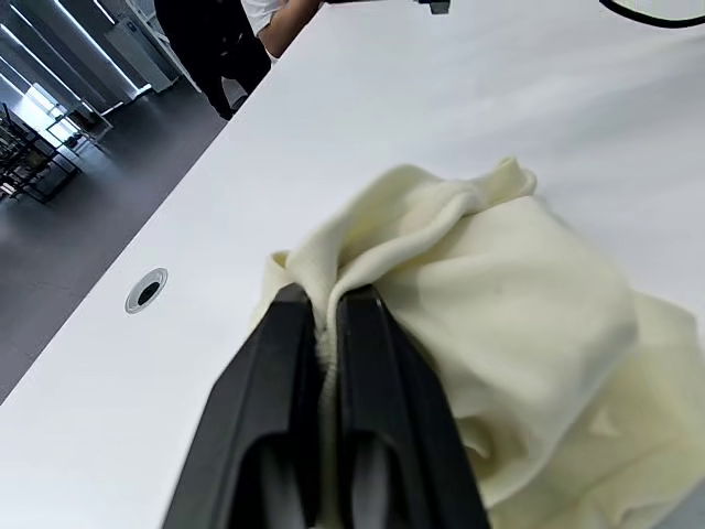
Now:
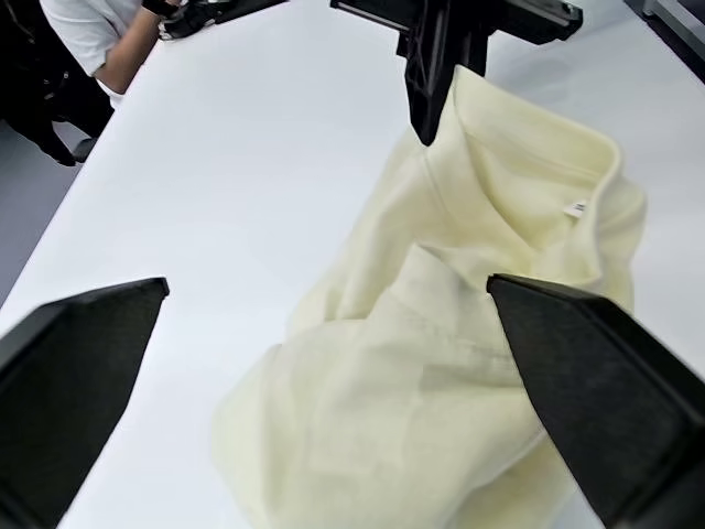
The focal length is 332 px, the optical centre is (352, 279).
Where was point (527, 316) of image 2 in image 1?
on the gripper
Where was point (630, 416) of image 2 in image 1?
on the gripper
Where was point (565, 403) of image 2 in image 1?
on the gripper
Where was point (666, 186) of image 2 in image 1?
out of view
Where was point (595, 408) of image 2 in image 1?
on the gripper
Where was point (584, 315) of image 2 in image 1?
on the gripper
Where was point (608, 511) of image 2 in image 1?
on the gripper
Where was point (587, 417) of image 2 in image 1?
on the gripper
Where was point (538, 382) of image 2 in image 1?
on the gripper
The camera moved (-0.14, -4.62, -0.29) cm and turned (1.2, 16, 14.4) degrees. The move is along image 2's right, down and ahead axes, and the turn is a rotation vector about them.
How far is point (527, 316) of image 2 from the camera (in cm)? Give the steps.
In image 1: it moves with the camera, so can't triangulate
Estimated depth ≈ 8.0 cm
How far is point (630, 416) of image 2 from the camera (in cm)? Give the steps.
In image 1: it moves with the camera, so can't triangulate
Estimated depth ≈ 5.3 cm
